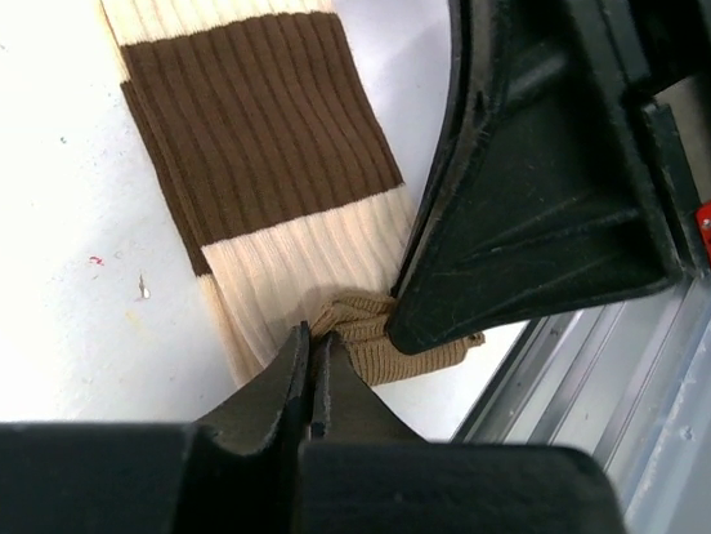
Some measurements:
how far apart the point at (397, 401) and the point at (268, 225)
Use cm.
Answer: 7.4
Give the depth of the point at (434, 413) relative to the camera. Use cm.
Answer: 17.8
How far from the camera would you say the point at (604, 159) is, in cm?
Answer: 11.7
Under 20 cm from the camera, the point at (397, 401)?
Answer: Yes.
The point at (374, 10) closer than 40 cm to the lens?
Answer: Yes.
